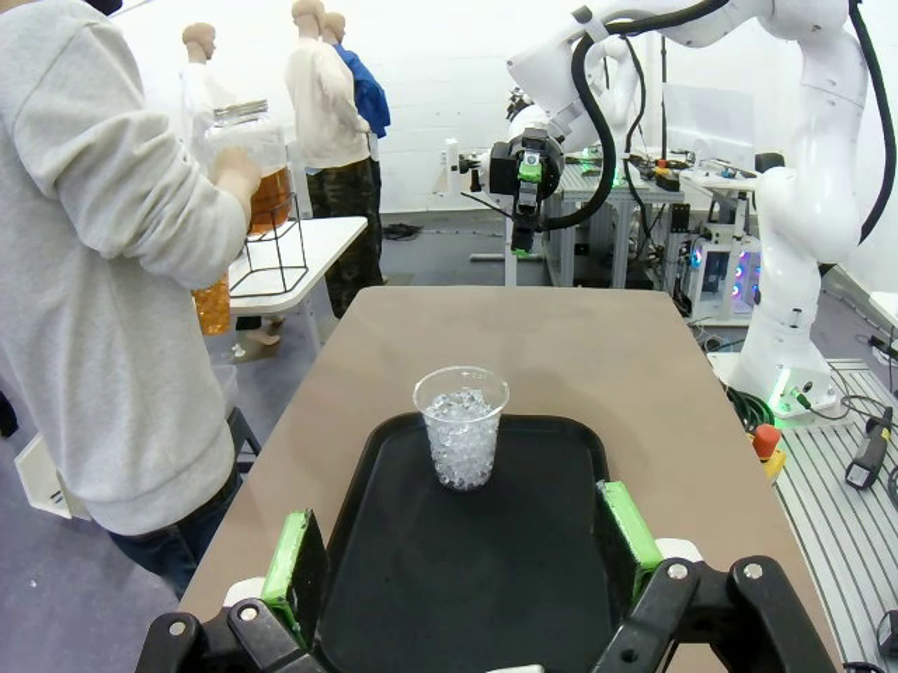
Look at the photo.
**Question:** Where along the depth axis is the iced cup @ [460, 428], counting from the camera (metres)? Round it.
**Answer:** Approximately 0.46 metres.

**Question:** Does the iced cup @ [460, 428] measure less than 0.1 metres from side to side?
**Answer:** yep

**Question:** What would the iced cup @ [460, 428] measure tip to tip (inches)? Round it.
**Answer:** I'd guess 5 inches.

